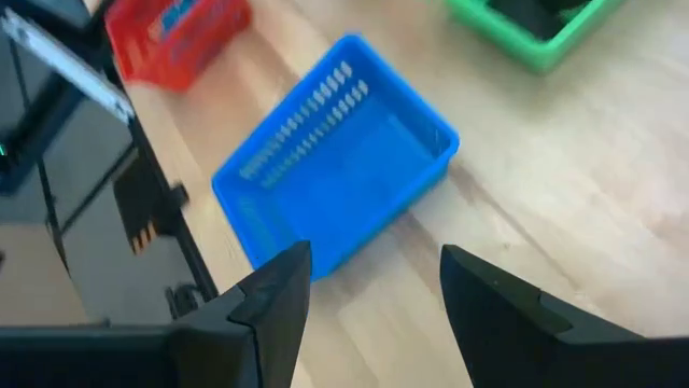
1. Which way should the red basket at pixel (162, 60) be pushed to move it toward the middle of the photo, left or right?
Right.
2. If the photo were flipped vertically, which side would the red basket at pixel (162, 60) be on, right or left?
Left.
